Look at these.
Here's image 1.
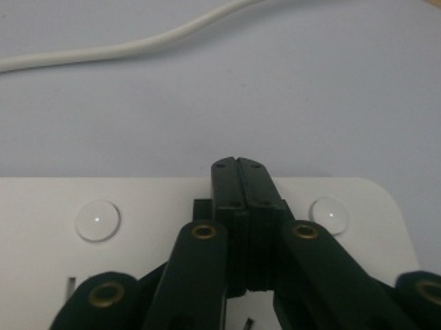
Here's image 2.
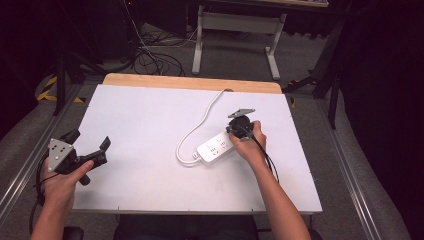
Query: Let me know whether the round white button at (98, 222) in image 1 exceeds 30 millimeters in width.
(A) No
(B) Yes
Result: A
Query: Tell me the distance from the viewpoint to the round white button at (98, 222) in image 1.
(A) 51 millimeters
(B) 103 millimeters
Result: B
